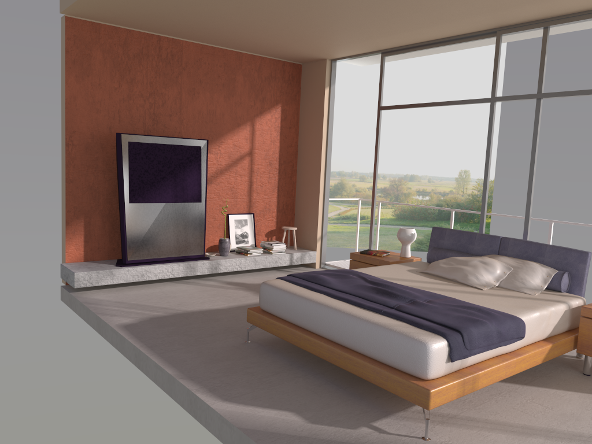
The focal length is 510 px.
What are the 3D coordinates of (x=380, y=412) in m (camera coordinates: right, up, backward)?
(0.55, -1.24, -3.35)

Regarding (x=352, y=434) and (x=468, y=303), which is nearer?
(x=352, y=434)

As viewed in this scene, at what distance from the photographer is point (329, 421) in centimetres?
320

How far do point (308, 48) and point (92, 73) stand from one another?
2787 mm

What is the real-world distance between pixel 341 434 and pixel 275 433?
0.40 meters

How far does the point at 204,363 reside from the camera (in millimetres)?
4022

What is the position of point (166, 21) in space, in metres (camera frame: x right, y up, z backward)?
(-1.50, 2.32, -5.93)

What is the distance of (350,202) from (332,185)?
1186mm

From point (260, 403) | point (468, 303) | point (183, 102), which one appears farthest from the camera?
point (183, 102)

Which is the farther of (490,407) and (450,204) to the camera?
(450,204)

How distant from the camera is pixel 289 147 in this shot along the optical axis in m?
8.07

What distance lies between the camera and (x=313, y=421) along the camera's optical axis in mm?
3194

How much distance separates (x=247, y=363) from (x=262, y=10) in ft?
11.7

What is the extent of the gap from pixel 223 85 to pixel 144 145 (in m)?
1.64

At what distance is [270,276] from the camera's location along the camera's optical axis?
7.26 meters

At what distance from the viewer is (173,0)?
5137mm

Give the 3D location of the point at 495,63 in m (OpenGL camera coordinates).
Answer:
(2.18, 1.73, -5.60)

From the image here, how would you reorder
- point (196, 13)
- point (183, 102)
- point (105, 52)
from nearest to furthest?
point (196, 13)
point (105, 52)
point (183, 102)

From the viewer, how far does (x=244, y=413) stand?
10.7 feet

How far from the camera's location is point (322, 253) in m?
7.95

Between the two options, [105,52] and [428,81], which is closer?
[105,52]

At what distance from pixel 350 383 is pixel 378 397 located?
0.92 ft

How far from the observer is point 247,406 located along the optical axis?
11.0 ft
